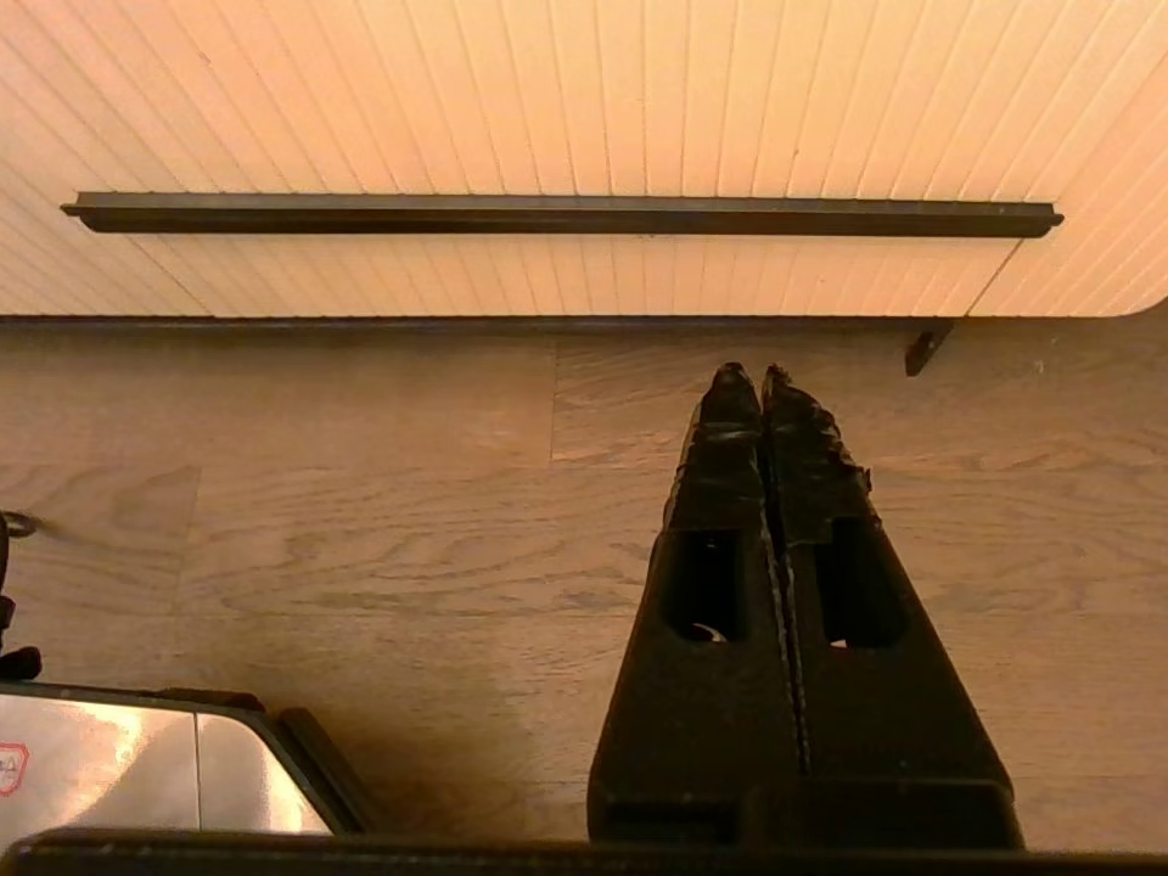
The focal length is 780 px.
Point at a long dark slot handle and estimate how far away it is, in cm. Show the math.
Pixel: (557, 215)
Endpoints: (66, 213), (1063, 218)
Size in the image = √((1063 - 66)² + (218 - 213)²) = 997 px
Real size ≈ 66.1 cm
Depth = focal length · real size / size in the image = 780 · 66.1 / 997 = 51.7 cm
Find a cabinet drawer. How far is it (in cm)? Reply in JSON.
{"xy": [584, 123], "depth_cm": 44.9}
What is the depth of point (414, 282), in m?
0.62
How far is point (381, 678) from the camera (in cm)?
70.8
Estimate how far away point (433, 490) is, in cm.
77.4
